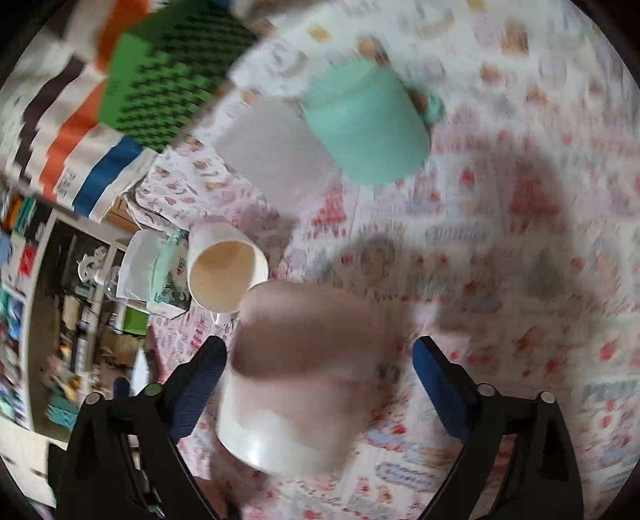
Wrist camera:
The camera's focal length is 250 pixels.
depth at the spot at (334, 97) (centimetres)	14.3
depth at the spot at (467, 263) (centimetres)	13.8
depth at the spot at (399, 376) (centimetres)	14.0
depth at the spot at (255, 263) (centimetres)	24.6
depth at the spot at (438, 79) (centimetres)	14.9
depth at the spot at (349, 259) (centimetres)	19.6
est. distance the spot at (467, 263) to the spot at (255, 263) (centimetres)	19.4
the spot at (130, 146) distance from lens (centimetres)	31.7
